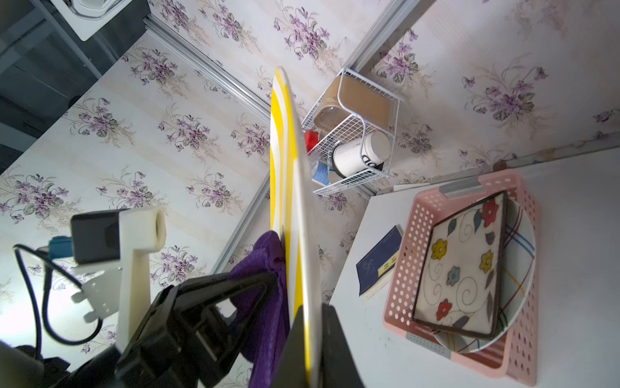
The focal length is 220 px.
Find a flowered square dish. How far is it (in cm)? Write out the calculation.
Pixel: (455, 306)
Edges: (453, 332), (465, 208)
Span in pixels = √((465 - 453)² + (332 - 208)²) = 125 px
Real span ≈ 21.4 cm
Depth = focal length · real span / span in pixels = 220 · 21.4 / 125 = 37.7 cm
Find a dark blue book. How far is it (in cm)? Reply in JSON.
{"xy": [375, 267], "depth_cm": 63.3}
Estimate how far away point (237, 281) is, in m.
0.180
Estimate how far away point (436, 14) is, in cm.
36.4
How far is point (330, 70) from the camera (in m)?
0.548
